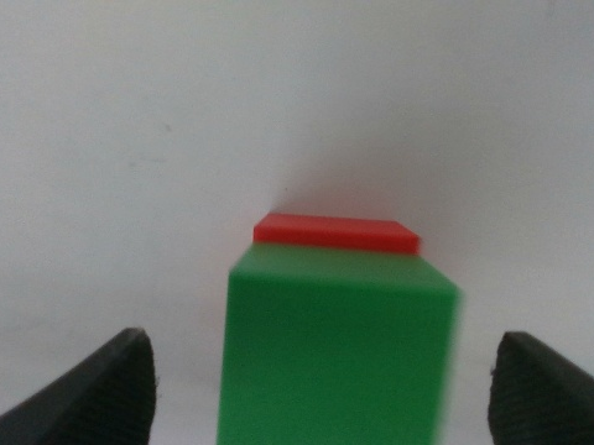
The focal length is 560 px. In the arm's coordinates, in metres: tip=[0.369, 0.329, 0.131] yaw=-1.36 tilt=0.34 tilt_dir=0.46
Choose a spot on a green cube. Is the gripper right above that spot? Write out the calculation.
Green cube: at (335, 352)
Spot straight below the gripper: (327, 338)
Gap right in the image ~ 0.002 m
Gap up in the image ~ -0.004 m
Image right, in the arm's axes = (cos(yaw), sin(yaw)) = (cos(-1.36), sin(-1.36)) = (0.209, -0.978)
Image up, in the arm's axes = (-sin(yaw), cos(yaw)) = (0.978, 0.209)
Move = gap right * image right + gap up * image up = 0.002 * (0.209, -0.978) + (-0.004) * (0.978, 0.209) = (-0.003, -0.003) m
New position = tip + move = (0.369, 0.329) + (-0.003, -0.003) = (0.366, 0.326) m
Distance to move = sqrt((-0.003)**2 + (-0.003)**2) = 0.004 m
Lined up (within 0.02 m)? 0.004 < 0.02, so yes
